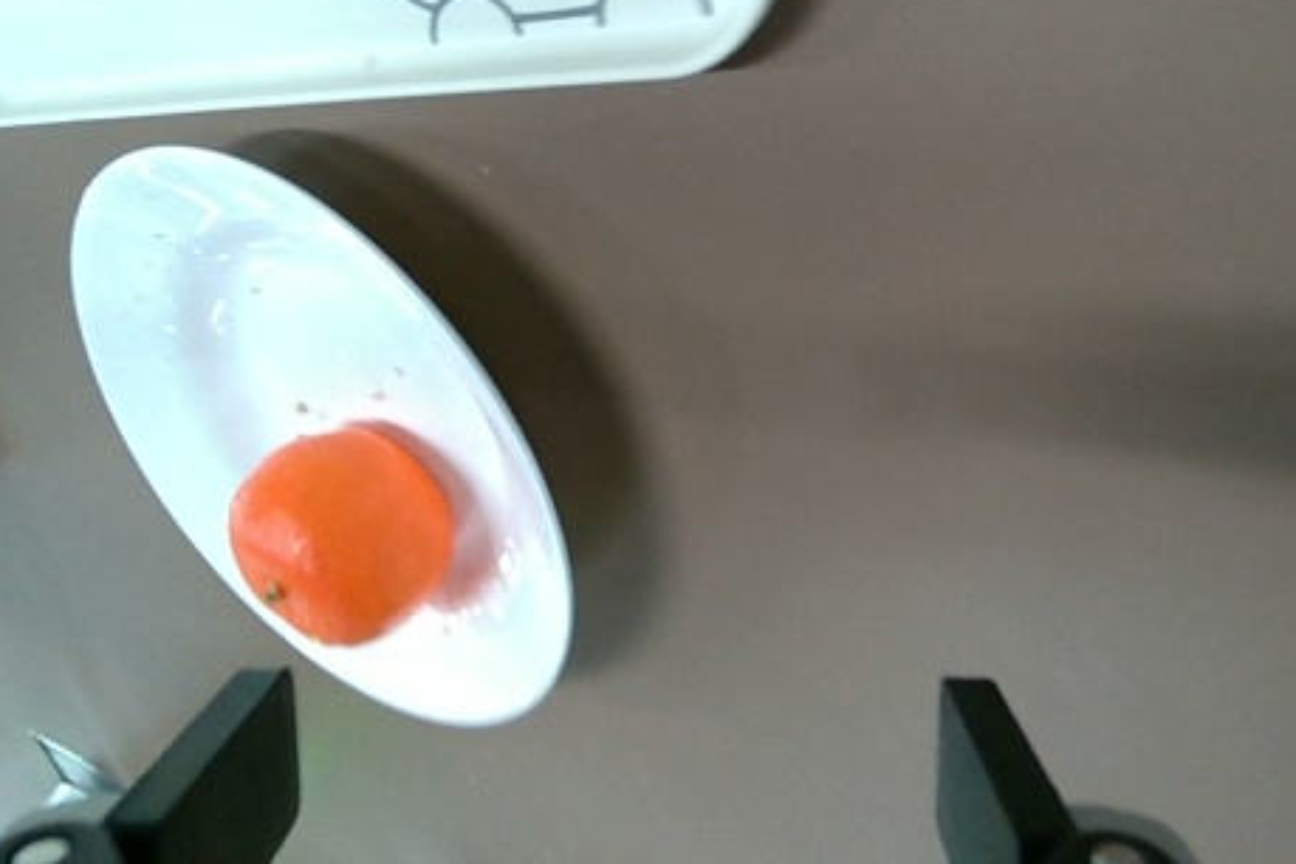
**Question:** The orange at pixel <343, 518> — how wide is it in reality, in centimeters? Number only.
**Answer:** 6.9

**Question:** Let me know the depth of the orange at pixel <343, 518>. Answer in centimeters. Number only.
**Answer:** 35.0

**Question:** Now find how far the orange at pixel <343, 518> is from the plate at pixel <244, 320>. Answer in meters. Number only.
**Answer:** 0.094

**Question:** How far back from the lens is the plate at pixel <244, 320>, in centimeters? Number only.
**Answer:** 39.8

